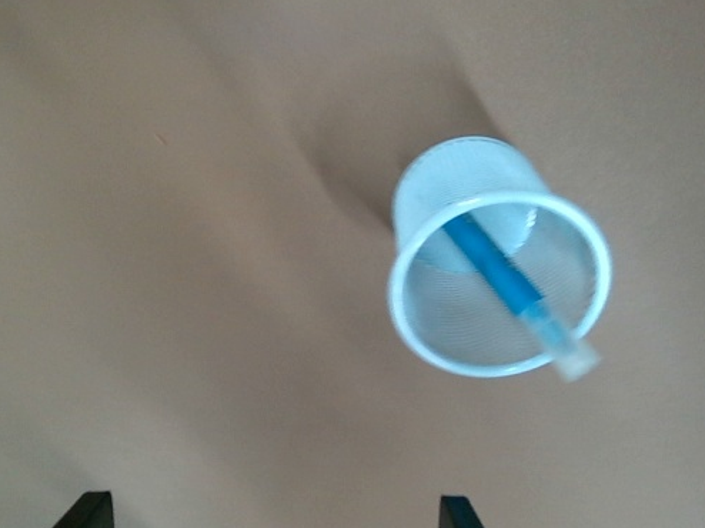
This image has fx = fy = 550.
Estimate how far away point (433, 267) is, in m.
0.319
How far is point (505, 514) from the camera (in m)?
0.446
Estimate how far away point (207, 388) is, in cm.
39.8
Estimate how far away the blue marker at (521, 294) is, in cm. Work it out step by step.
Physical span ~ 1.5 cm
Opposite edges: (506, 308), (533, 284)
Span in the image = sqrt((533 - 506)**2 + (308 - 284)**2) = 36 px
Distance = focal length * physical span / span in the image = 550 * 1.5 / 36 = 22.9 cm
